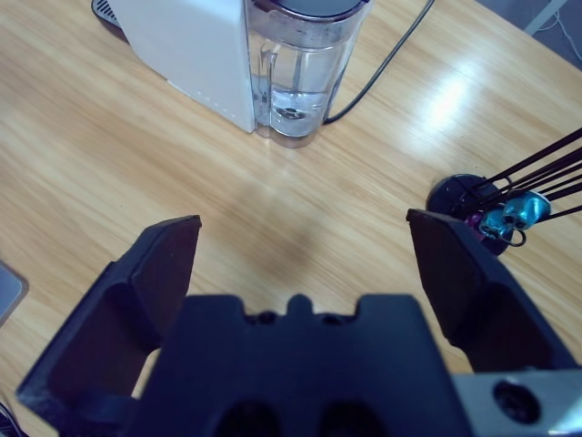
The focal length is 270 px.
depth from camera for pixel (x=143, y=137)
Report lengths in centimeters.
31.5 centimeters
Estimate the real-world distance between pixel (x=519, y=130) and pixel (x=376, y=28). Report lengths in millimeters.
251 millimeters
